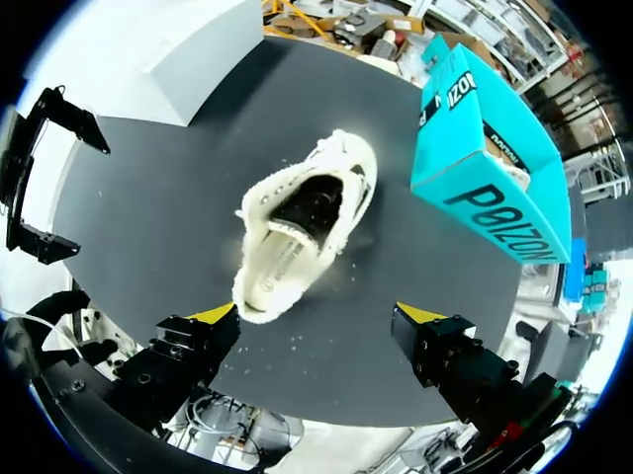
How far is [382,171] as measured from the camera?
297mm

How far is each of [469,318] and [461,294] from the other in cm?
6.1

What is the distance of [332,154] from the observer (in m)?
0.214

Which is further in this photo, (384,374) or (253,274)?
(384,374)

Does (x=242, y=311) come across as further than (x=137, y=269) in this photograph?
No

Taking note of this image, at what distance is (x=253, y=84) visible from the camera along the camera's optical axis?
29.1cm

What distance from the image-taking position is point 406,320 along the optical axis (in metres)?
0.090

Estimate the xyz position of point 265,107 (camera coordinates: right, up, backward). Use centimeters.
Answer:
(-8.3, 20.6, -28.8)

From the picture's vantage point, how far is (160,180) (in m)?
0.255

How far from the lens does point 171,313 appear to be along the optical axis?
23.6 centimetres

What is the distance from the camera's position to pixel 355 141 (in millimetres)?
229

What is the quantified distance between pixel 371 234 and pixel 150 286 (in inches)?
13.40

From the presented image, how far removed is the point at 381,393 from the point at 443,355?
1.013 feet

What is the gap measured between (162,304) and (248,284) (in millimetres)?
161

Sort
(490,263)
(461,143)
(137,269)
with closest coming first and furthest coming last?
(461,143), (137,269), (490,263)

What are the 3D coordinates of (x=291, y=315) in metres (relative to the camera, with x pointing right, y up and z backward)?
(-0.033, -0.107, -0.259)

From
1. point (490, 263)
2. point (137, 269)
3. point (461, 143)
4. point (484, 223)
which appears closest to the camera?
point (461, 143)

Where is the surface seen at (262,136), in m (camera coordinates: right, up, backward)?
(-0.081, 0.145, -0.281)

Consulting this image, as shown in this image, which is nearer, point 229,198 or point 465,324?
point 465,324

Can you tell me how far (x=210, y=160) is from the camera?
268 millimetres

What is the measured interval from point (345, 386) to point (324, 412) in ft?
0.209

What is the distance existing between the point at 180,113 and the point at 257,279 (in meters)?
0.284

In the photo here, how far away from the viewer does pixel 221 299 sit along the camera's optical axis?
25.0 cm
